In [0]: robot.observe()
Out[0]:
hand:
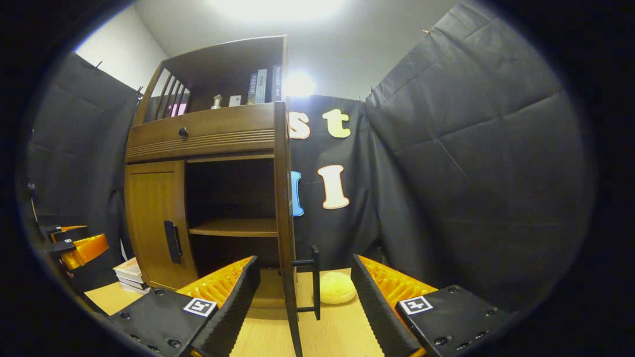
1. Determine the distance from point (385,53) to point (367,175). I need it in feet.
5.2
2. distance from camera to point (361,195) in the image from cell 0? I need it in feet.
4.1
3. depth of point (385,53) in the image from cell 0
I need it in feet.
5.0
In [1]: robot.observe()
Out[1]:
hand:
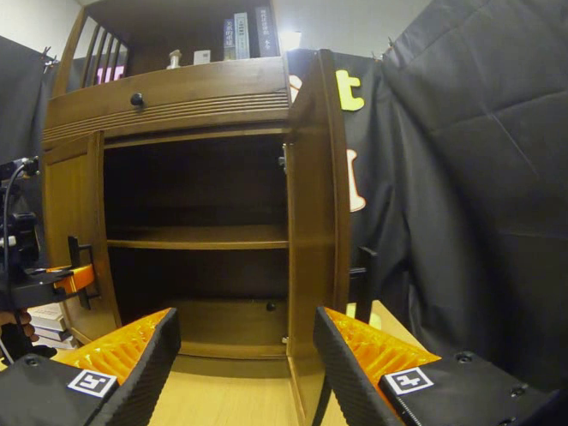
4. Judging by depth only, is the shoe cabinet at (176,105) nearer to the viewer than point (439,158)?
Yes
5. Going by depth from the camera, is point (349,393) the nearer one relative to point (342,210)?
Yes
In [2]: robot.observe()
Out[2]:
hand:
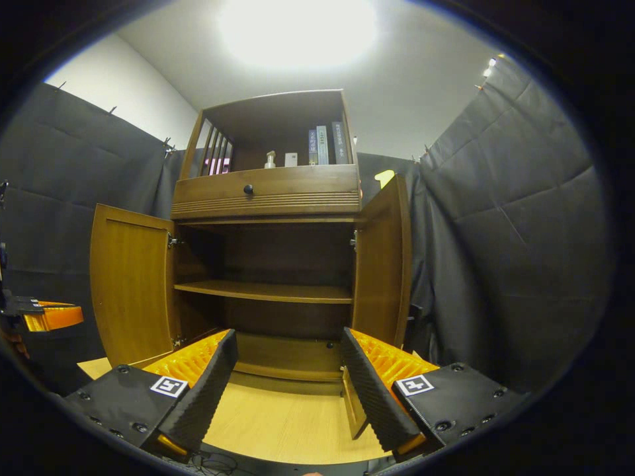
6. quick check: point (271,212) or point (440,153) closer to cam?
point (271,212)
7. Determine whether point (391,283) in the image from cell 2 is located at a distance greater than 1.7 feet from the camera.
No
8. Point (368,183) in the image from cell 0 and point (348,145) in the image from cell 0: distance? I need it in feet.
1.1
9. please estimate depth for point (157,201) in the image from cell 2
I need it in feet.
3.6
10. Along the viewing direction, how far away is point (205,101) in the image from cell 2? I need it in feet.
5.6
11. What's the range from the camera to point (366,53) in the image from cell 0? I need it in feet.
5.0
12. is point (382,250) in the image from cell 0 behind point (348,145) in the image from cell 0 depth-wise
No
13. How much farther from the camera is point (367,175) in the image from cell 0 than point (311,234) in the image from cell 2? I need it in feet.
1.2
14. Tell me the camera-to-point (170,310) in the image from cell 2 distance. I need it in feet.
1.7
